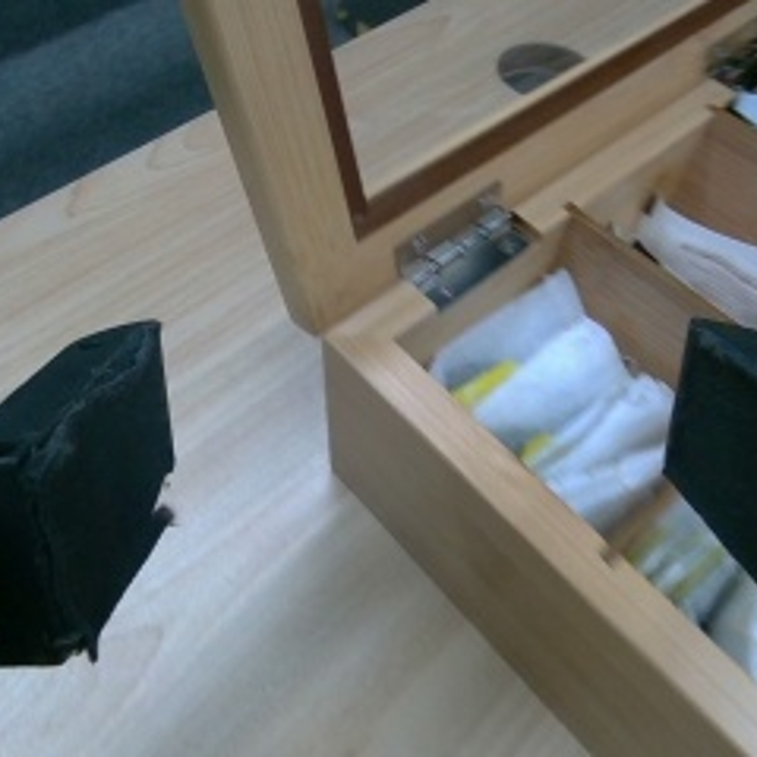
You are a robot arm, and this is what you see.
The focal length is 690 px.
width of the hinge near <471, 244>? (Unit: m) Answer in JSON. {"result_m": 0.018}
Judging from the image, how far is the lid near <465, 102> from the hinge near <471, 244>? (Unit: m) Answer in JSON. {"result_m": 0.182}
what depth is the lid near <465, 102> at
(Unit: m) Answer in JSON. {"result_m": 0.333}
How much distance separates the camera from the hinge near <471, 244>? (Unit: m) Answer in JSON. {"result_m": 0.182}
